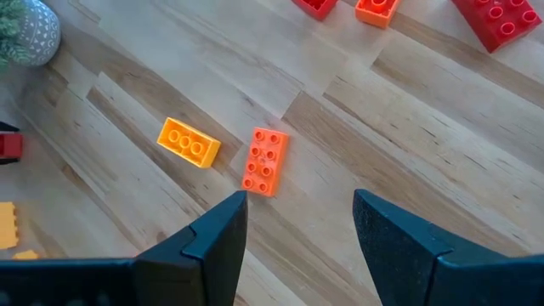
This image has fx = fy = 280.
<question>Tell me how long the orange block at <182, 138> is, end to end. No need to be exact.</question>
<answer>0.07 m.</answer>
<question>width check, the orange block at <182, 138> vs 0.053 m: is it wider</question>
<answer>No.</answer>
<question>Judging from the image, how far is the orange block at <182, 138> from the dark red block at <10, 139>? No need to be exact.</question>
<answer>0.28 m.</answer>
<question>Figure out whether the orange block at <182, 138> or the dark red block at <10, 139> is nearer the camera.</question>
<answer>The orange block.</answer>
